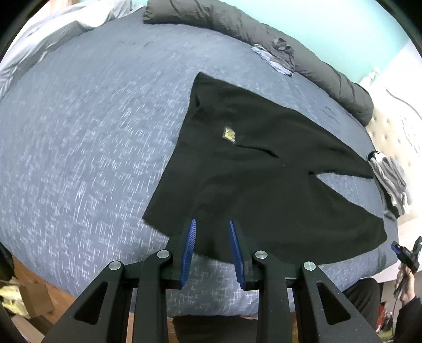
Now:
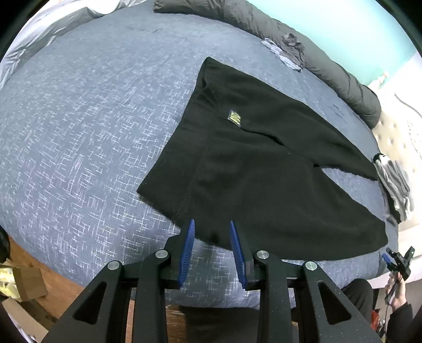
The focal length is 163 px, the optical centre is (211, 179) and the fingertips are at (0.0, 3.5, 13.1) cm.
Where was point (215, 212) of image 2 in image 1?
[216, 231]
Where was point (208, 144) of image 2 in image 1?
[205, 166]
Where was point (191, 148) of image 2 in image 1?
[190, 172]
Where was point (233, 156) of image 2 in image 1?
[231, 175]
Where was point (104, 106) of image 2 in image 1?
[101, 130]
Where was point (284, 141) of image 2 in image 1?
[279, 153]
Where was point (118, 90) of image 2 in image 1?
[114, 112]
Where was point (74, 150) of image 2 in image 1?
[76, 177]
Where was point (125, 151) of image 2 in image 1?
[127, 177]
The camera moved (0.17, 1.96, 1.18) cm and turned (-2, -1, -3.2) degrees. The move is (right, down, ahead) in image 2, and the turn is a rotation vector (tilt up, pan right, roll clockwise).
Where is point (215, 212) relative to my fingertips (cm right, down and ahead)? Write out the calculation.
Same point in image 1: (216, 231)
Lens distortion: too large to triangulate
Depth by eye ≈ 19.1 cm
Right of the camera = (x − centre x) × depth ÷ focal length = (215 − 211) × 19.1 ÷ 163 = 0.5 cm
Down from the camera = (y − centre y) × depth ÷ focal length = (212 − 179) × 19.1 ÷ 163 = 3.9 cm
From the fingertips = (right, down, depth) − fingertips = (0.5, 3.9, 19.1) − (0.0, 3.5, 13.1) = (0.5, 0.4, 6.0) cm
Between the fingers? no
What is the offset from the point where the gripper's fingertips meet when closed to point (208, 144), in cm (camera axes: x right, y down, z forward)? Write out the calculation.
Same point in image 1: (205, 166)
Lens distortion: small
With the camera's turn undone = (205, 166) rotated by (2, 1, 3.2) degrees = (209, 160)
Disparity in y = 160 − 144 = 16 px
Pixels from centre = 160 − 179 = -19 px
Depth = (focal length × move down − pixels from centre × move ahead) ÷ disparity = (163 × 1.96 − (-19) × 1.18) ÷ 16 = (319.48 − (-22.42)) ÷ 16 = 341.9 ÷ 16 = 21.4 cm
Right of the camera = (x − centre x) × depth ÷ focal length = (208 − 211) × 21.4 ÷ 163 = -0.4 cm
Down from the camera = (y − centre y) × depth ÷ focal length = (144 − 179) × 21.4 ÷ 163 = -4.6 cm
From the fingertips = (right, down, depth) − fingertips = (-0.4, -4.6, 21.4) − (0.0, 3.5, 13.1) = (-0.4, -8.1, 8.3) cm
Between the fingers? no
